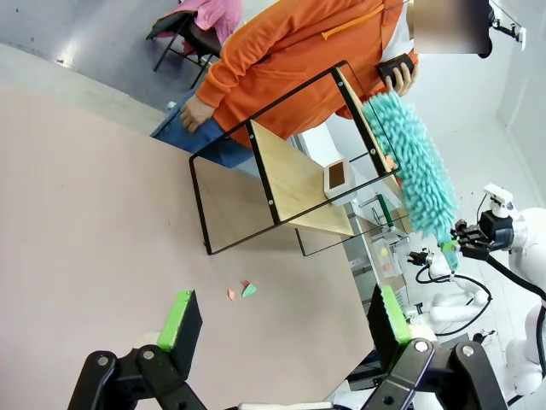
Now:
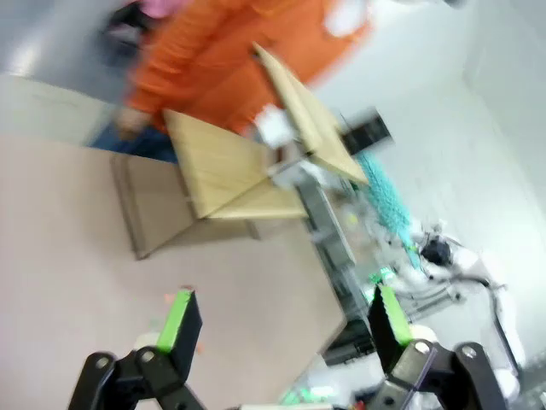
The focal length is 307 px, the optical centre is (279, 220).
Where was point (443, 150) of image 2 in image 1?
[477, 195]
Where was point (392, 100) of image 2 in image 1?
[432, 140]
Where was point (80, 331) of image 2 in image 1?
[148, 310]
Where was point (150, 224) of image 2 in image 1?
[218, 223]
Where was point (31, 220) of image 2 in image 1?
[113, 198]
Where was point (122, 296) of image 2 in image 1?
[190, 284]
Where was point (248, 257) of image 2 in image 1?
[298, 270]
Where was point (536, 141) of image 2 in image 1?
out of view
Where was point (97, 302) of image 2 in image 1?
[167, 286]
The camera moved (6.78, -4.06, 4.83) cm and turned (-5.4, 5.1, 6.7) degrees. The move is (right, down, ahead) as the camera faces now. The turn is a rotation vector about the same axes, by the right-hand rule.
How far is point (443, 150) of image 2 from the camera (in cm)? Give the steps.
Same point in image 1: (477, 195)
Lens distortion: too large to triangulate
Depth by eye ≈ 342.6 cm
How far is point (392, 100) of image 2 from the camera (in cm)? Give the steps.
Same point in image 1: (432, 140)
Lens distortion: too large to triangulate
Depth by eye ≈ 354.4 cm
